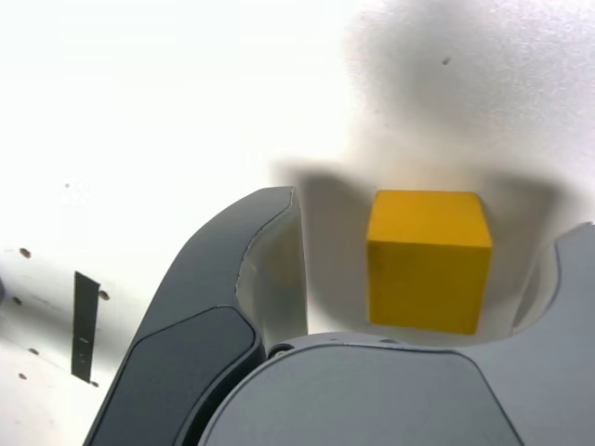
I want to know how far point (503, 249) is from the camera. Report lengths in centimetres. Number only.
15.4
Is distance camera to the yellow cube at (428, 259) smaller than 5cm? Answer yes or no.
no
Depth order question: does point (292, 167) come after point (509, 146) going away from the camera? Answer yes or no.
yes
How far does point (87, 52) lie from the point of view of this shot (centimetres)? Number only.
16.3
